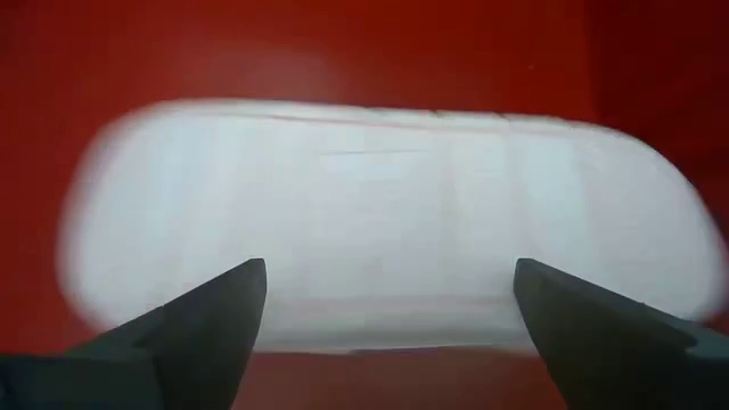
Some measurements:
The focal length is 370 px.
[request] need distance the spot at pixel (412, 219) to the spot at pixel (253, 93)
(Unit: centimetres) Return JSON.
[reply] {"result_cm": 14}
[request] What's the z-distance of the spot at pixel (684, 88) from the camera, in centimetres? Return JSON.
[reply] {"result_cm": 18}
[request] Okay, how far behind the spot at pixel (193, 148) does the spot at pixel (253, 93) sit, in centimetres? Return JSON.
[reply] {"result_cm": 7}
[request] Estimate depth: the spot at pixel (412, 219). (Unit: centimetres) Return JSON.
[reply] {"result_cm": 14}
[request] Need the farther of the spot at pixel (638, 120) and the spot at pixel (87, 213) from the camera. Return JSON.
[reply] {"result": "spot at pixel (638, 120)"}
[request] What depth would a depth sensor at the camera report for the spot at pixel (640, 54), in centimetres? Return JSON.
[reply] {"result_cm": 21}
